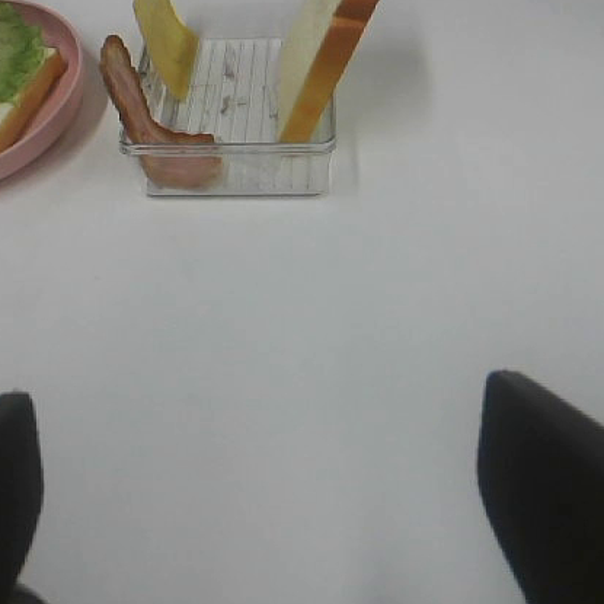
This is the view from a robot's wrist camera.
[INFO] the bacon strip lateral displacement: 3.9 cm to the left
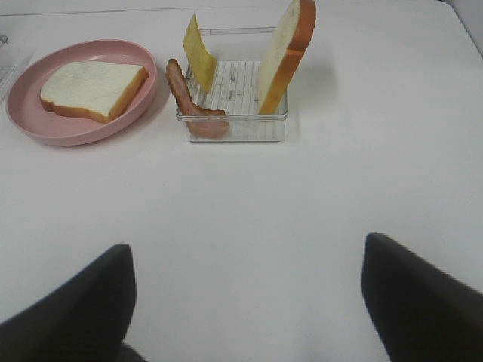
[INFO] the bacon strip lateral displacement: 3.5 cm to the left
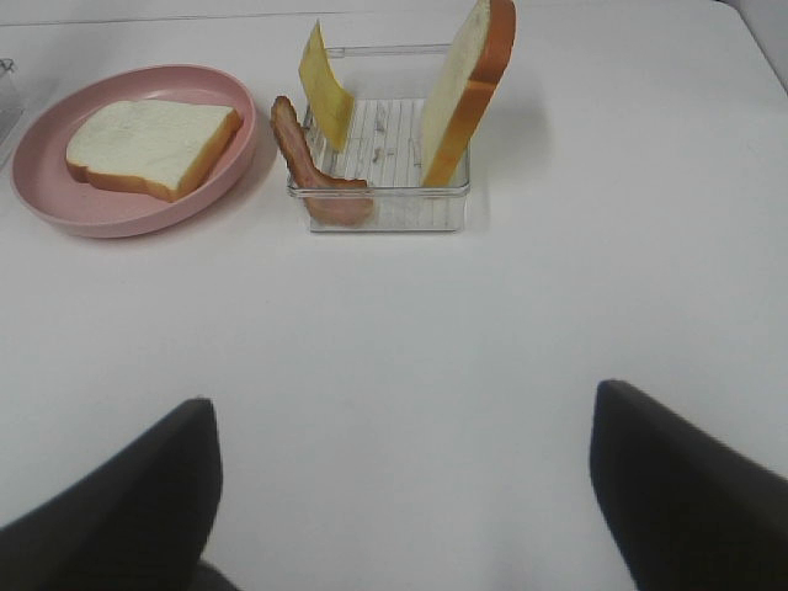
[INFO] the crust @ (494,60) lateral displacement: 7.3 cm to the right
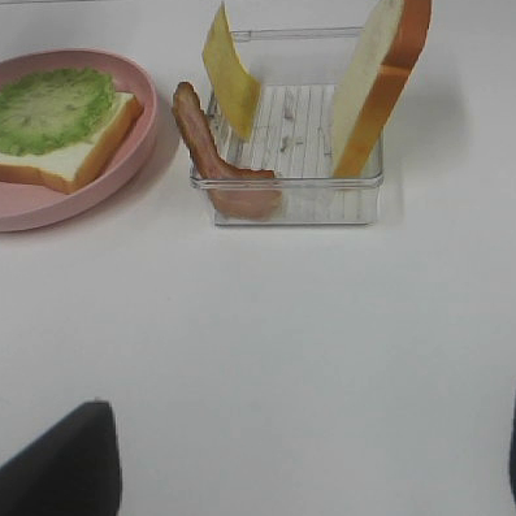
[INFO] the crust @ (408,44) lateral displacement: 7.3 cm to the right
